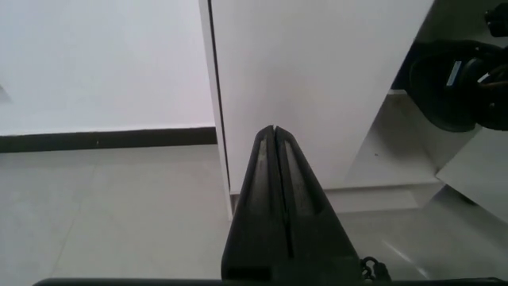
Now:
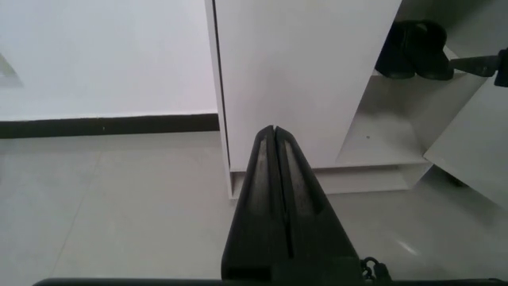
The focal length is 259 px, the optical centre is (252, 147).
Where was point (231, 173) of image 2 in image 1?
[231, 195]
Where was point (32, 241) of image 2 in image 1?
[19, 265]
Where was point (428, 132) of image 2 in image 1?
[442, 151]
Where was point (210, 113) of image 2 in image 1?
[209, 126]
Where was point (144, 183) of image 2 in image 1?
[140, 202]
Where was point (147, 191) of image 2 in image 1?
[142, 210]
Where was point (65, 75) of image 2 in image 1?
[56, 89]
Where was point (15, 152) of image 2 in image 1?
[5, 167]
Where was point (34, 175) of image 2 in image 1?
[24, 193]
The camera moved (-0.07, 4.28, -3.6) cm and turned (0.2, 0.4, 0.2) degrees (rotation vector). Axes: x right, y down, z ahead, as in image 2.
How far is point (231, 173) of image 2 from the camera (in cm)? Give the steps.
Match in image 1: (231, 195)
Lens distortion: small
With the camera's turn undone = (231, 195) rotated by (-0.2, -0.4, -0.2) degrees = (229, 196)
Parallax in y = 196 - 173 = 23 px
Pixels from centre = 196 - 147 = 49 px
Depth = (focal length × move down - pixels from centre × move ahead) / parallax = (259 × 4.28 - 49 × (-3.6)) / 23 = (1108.52 - (-176.4)) / 23 = 1284.92 / 23 = 55.9 cm
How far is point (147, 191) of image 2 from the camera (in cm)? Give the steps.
Match in image 1: (142, 210)
Lens distortion: small
With the camera's turn undone = (142, 210) rotated by (-0.2, -0.4, -0.2) degrees = (140, 212)
Parallax in y = 212 - 191 = 21 px
Pixels from centre = 212 - 147 = 65 px
Depth = (focal length × move down - pixels from centre × move ahead) / parallax = (259 × 4.28 - 65 × (-3.6)) / 21 = (1108.52 - (-234)) / 21 = 1342.52 / 21 = 63.9 cm
